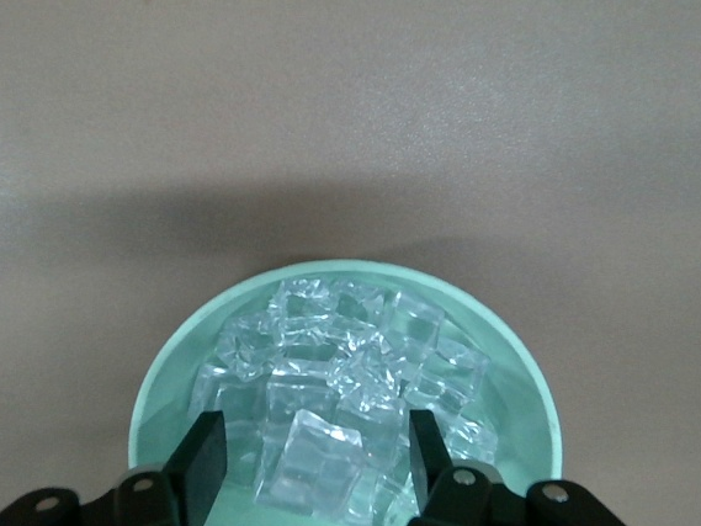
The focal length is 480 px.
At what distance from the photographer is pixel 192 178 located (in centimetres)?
18.4

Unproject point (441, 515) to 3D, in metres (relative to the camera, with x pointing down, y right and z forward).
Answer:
(0.051, 0.018, 0.096)

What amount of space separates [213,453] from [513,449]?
0.099 metres

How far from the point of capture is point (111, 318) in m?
0.195

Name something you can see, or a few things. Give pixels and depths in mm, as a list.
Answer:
- ice [345,378]: 178 mm

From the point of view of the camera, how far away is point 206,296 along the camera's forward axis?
0.193 meters

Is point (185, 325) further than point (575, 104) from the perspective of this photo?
No

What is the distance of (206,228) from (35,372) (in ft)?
0.324

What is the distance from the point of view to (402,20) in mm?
172

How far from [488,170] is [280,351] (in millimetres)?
104

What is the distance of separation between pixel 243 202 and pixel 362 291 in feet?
0.192

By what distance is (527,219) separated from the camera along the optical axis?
0.186 metres

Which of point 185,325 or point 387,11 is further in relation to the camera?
point 387,11

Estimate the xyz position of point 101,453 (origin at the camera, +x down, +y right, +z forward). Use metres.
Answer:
(0.084, -0.109, 0.208)

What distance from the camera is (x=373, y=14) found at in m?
0.172

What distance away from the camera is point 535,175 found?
0.183m

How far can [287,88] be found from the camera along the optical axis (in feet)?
0.580
